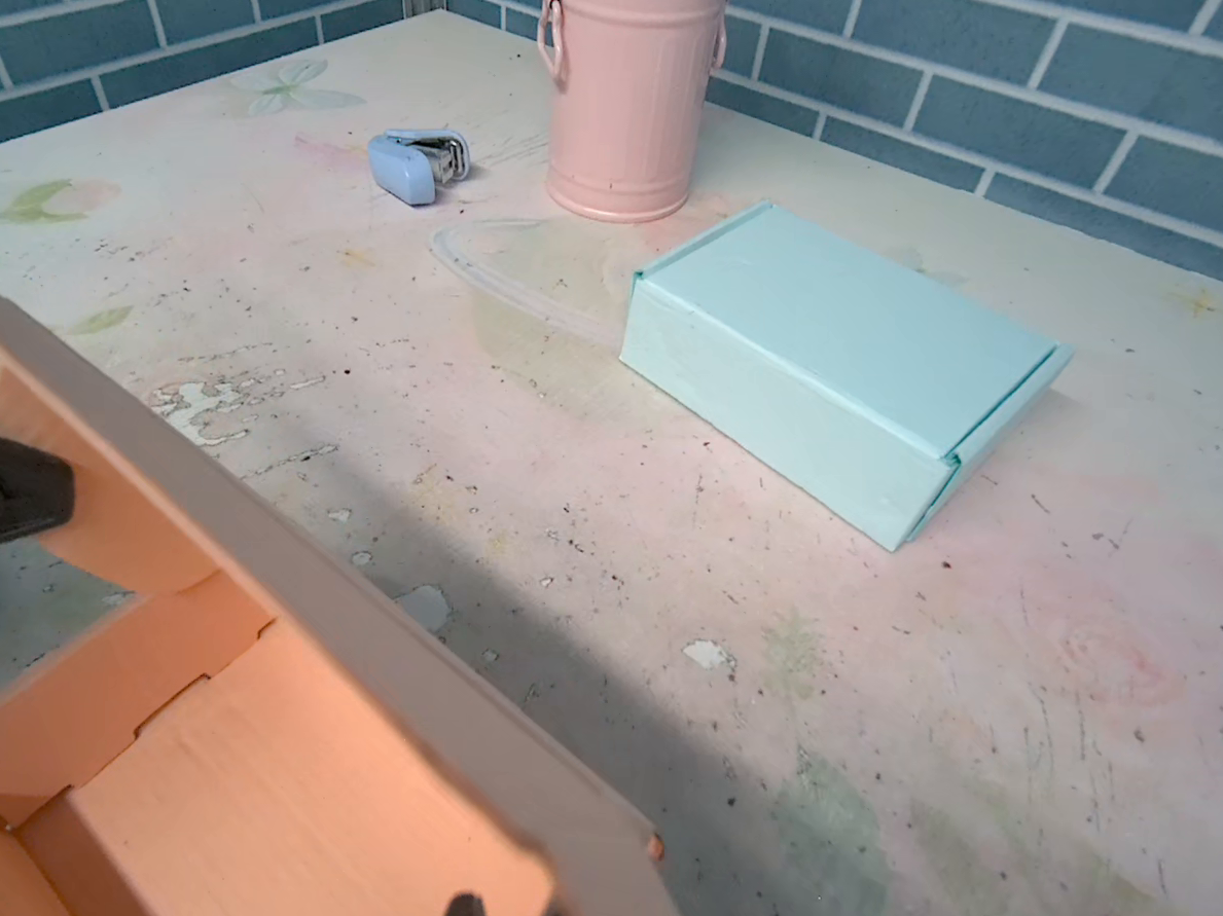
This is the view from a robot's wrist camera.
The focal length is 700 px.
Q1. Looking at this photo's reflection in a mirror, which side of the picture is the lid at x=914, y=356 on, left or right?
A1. Left.

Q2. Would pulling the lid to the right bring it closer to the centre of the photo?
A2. No.

